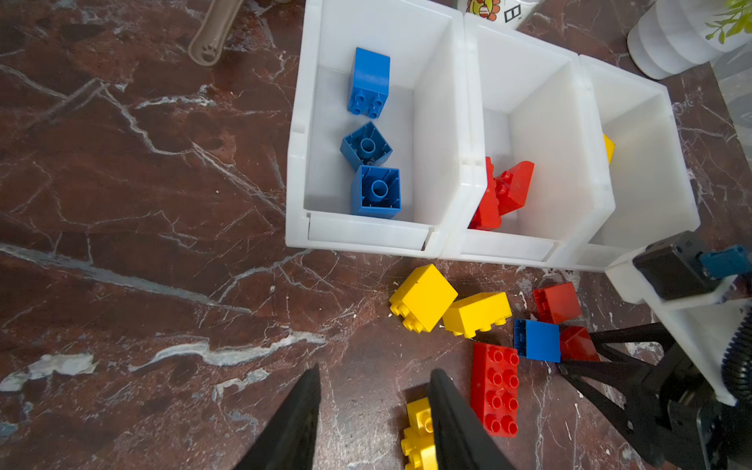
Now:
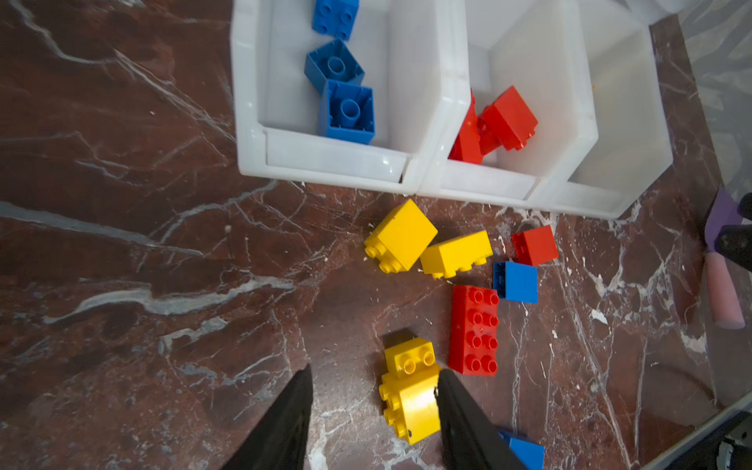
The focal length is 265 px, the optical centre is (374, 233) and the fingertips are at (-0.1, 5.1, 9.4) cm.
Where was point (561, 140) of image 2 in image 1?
[578, 208]
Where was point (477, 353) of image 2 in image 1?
[497, 414]
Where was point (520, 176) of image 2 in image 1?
[539, 240]
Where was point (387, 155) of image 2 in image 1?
[411, 227]
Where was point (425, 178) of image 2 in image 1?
[446, 245]
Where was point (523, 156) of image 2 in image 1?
[542, 217]
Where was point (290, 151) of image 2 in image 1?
[328, 228]
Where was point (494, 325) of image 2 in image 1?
[515, 385]
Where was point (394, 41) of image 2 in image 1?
[418, 117]
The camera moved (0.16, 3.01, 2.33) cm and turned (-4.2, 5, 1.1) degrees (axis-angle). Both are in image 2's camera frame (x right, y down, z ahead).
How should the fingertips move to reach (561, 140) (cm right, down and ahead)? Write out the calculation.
Match in image 1: (578, 208)
Lens distortion: small, but non-square pixels can throw off triangulation
Depth ≈ 21.1 cm
Right of the camera ≈ 14.9 cm
Down from the camera ≈ -7.0 cm
Offset = (right, down, depth) - fingertips = (14.9, -7.0, 21.1) - (-0.1, 5.1, 9.4) = (15.0, -12.1, 11.7) cm
Between the fingers? no
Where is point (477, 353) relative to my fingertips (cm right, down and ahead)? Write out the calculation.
Match in image 1: (497, 414)
Lens distortion: small, but non-square pixels can throw off triangulation
Depth ≈ 21.0 cm
Right of the camera ≈ 8.1 cm
Down from the camera ≈ 9.0 cm
Offset = (right, down, depth) - fingertips = (8.1, 9.0, 21.0) - (-0.1, 5.1, 9.4) = (8.2, 3.9, 11.6) cm
Between the fingers? no
